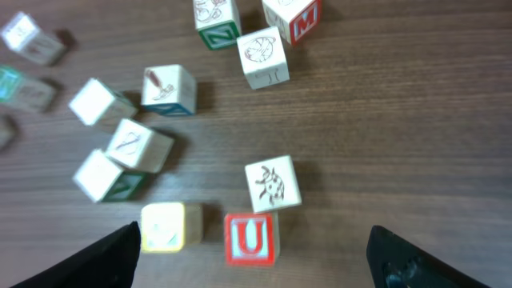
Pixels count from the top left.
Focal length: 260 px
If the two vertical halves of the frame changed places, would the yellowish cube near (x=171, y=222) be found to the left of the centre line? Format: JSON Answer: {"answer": "no"}
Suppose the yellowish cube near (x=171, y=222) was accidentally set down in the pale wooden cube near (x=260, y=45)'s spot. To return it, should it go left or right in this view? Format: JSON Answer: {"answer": "left"}
